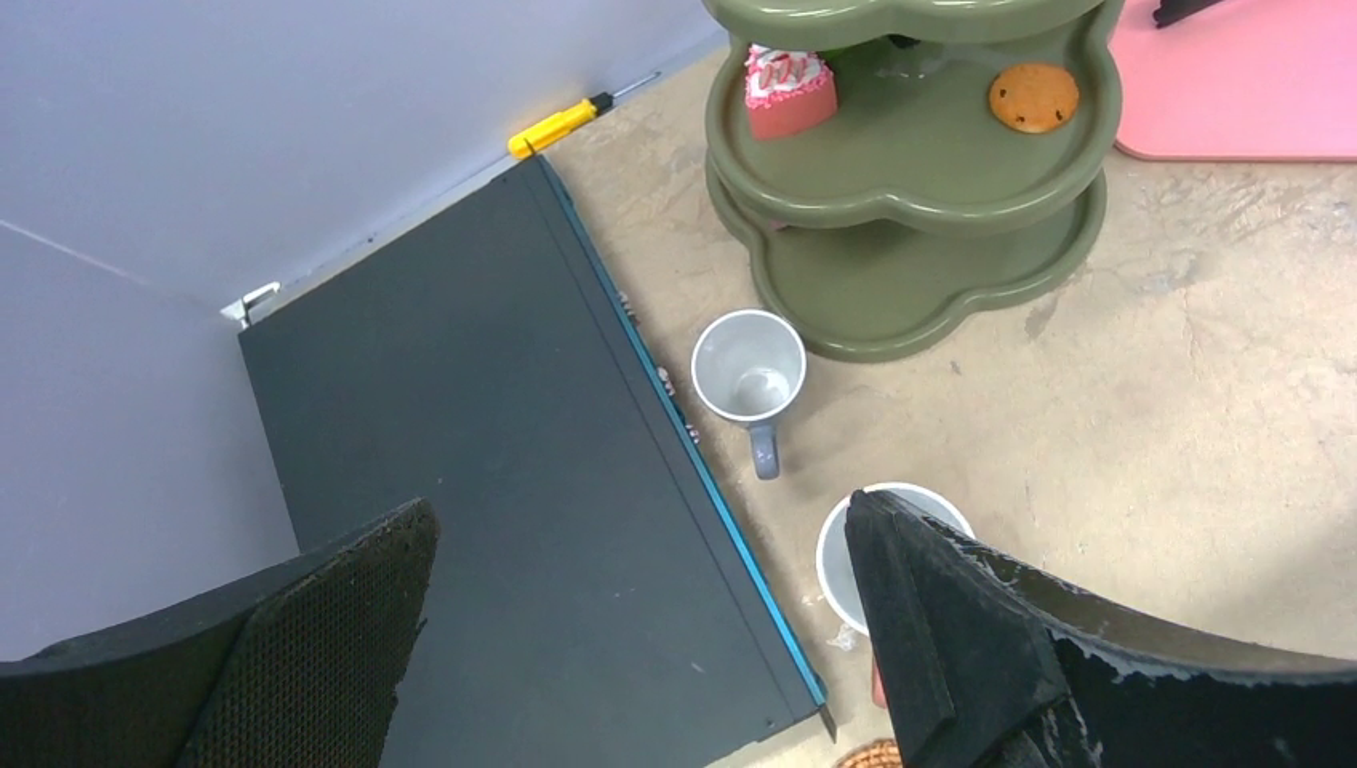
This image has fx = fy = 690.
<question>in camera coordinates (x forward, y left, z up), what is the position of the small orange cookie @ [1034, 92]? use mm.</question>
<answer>[356, -181, 156]</answer>
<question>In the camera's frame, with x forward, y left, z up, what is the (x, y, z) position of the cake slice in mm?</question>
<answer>[357, -53, 162]</answer>
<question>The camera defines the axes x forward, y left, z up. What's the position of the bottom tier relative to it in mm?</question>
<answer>[490, -136, 76]</answer>
